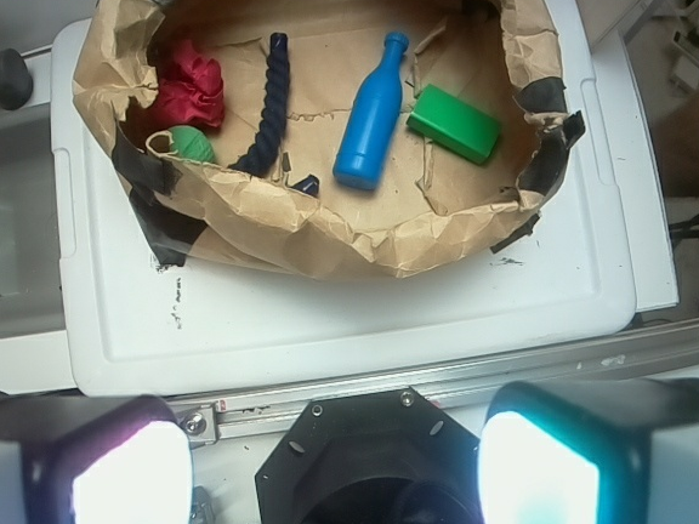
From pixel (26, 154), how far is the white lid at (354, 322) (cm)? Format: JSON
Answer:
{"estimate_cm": 28.1}
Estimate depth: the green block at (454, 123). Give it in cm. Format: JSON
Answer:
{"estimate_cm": 28.0}
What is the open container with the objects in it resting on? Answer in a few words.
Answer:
A white plastic lid
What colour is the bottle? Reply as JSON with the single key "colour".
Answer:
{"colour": "blue"}
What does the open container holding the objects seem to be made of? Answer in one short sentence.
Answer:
It seems to be made of crumpled brown paper.
